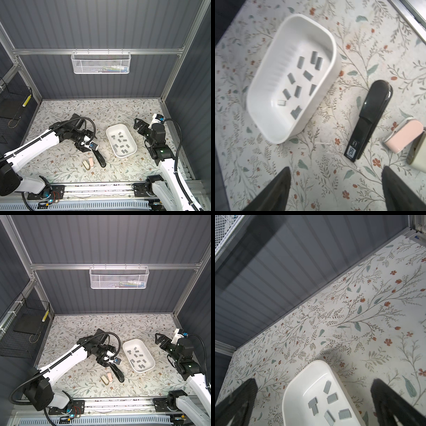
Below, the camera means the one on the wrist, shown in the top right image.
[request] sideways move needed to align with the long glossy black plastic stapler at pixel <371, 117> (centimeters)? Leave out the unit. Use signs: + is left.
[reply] -6.0
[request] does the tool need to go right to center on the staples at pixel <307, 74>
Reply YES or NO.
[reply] NO.
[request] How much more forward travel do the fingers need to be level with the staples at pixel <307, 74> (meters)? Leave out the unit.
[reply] 0.238
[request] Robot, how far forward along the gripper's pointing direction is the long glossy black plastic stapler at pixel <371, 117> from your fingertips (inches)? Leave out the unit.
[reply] 4.0
